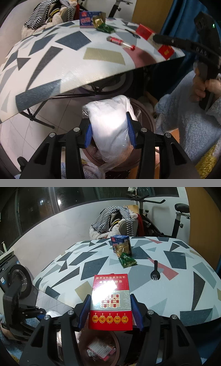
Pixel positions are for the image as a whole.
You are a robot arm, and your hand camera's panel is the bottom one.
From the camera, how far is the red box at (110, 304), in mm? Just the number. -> 109
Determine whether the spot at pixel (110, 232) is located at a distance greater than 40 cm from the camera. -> Yes
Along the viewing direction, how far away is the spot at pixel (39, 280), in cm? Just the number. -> 36.6
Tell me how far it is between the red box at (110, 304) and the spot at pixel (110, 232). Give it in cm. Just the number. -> 87.8
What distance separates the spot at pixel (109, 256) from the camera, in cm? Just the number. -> 37.5
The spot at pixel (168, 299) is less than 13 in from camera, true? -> Yes
